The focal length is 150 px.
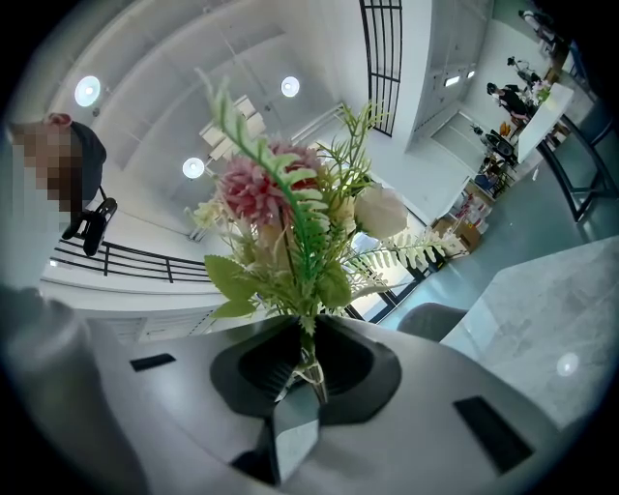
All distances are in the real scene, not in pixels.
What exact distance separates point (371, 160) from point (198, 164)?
4151 mm

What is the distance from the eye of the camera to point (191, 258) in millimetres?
3206

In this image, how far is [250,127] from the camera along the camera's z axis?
2.910 meters

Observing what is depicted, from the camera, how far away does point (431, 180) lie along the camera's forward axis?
2.645 metres

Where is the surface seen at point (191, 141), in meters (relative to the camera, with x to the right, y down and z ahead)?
(-3.075, -2.677, 2.684)

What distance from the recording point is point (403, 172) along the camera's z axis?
2.887 m

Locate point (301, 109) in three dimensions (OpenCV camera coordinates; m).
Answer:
(-0.308, -4.439, 3.782)

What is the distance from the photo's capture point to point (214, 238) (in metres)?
3.959

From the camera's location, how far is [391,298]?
2.635 metres

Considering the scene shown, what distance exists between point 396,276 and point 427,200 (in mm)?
1793

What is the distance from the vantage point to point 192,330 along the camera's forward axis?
10.851 feet

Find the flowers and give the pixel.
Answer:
(289, 223)

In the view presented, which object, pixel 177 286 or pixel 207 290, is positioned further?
pixel 207 290

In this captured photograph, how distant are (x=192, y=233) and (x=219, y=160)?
227.4 cm

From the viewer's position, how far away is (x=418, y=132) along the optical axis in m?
2.958

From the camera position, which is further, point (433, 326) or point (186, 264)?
point (186, 264)

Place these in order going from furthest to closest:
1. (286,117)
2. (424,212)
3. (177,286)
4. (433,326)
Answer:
(286,117)
(424,212)
(177,286)
(433,326)

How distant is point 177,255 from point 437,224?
5663 millimetres
